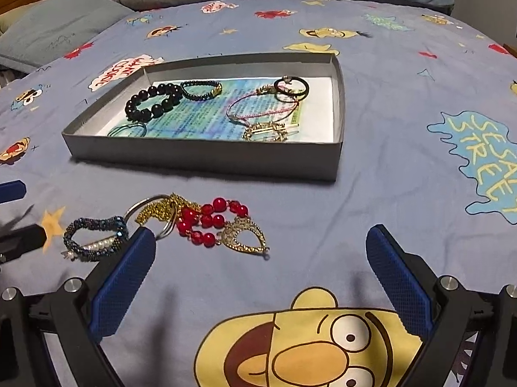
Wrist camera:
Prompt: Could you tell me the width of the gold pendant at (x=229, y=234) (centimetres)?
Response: About 2.8cm, judging by the image.

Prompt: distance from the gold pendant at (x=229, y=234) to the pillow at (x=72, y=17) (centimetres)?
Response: Just about 120.4cm.

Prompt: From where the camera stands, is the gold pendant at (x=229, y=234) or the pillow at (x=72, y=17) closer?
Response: Should be the gold pendant.

